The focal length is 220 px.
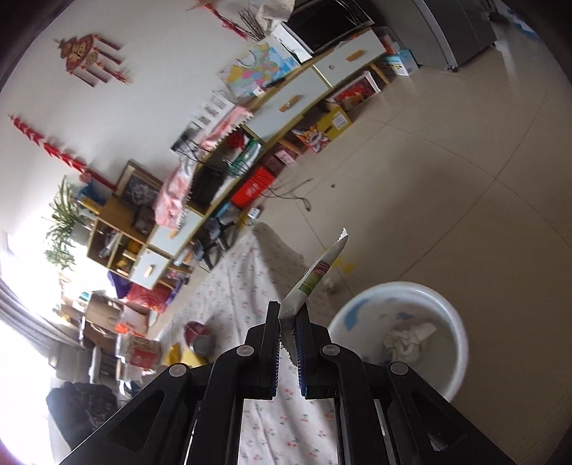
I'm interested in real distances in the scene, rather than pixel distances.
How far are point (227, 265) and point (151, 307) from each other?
147.4 cm

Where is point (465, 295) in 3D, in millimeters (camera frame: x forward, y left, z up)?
(388, -421, -102)

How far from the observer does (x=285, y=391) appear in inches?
10.32

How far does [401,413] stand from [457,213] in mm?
636

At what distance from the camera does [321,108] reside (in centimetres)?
110.2

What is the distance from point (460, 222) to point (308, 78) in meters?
0.953

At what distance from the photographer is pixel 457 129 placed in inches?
21.46

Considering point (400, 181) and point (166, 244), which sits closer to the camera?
point (400, 181)

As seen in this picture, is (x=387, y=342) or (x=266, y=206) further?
(x=266, y=206)

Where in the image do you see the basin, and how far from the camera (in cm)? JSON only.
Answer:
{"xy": [411, 297], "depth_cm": 24.3}

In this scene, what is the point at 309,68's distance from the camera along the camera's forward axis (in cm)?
81.6

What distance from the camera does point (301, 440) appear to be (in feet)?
0.674

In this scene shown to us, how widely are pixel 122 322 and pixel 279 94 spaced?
2233 millimetres

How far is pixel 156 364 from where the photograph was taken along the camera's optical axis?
0.557m

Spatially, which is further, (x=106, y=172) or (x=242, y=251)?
(x=106, y=172)

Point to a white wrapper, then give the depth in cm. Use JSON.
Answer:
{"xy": [316, 275], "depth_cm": 12.9}

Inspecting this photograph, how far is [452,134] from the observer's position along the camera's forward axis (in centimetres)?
55.9

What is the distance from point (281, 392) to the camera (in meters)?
0.265

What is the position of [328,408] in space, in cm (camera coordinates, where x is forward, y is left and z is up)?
(21.5, -5.0, -19.0)
